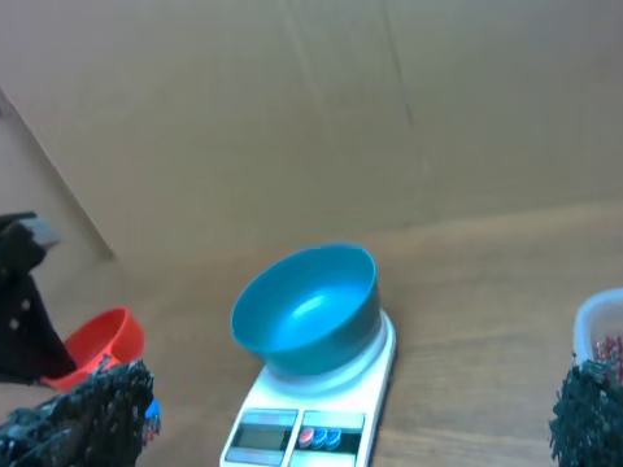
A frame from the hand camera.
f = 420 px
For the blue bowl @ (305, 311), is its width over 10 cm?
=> yes
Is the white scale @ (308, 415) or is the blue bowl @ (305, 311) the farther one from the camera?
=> That's the blue bowl.
